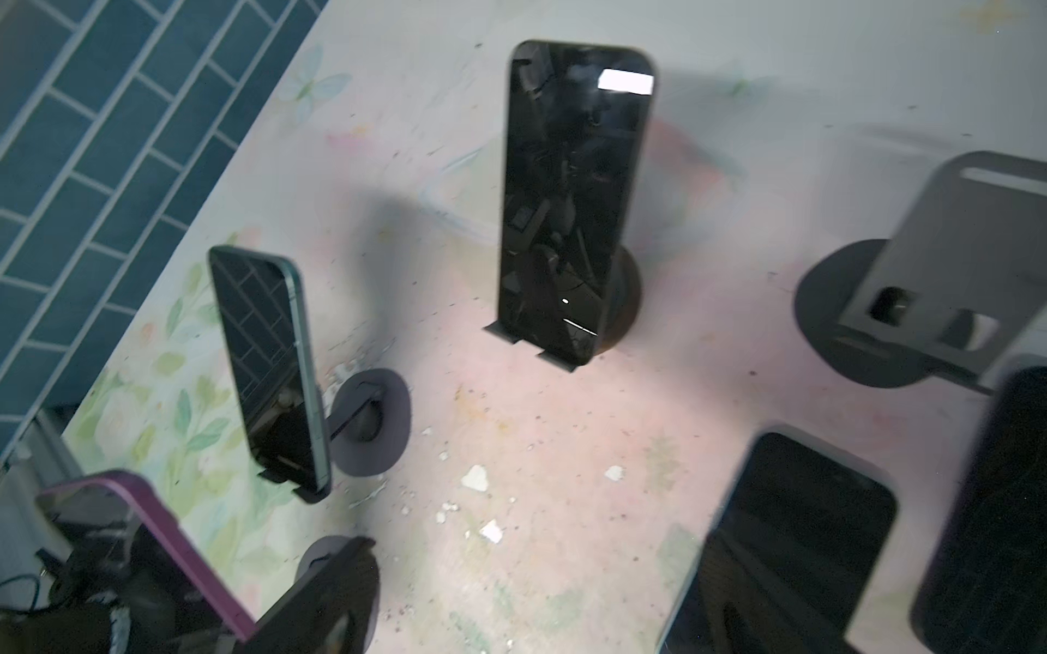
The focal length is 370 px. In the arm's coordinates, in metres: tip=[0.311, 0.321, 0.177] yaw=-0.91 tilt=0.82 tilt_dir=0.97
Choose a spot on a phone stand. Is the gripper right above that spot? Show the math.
Phone stand: pixel (918, 305)
Where the gripper would land: (604, 498)
Offset right in the picture ≈ 0.155 m
Offset up in the picture ≈ 0.086 m
Picture right, in the arm's axes = (cos(yaw), sin(yaw)) = (cos(-0.91), sin(-0.91)) = (0.614, -0.790)
Picture up, in the arm's axes = (-sin(yaw), cos(yaw)) = (0.790, 0.614)
Move = offset right * picture right + offset up * picture up = 0.155 * (0.614, -0.790) + 0.086 * (0.790, 0.614) = (0.163, -0.070) m
Goal = tip + move = (0.311, 0.321) + (0.163, -0.070) = (0.474, 0.251) m
Length of the move = sqrt(0.163^2 + (-0.070)^2) = 0.177 m
Lined up (within 0.02 m)? 0.177 >= 0.02, so no
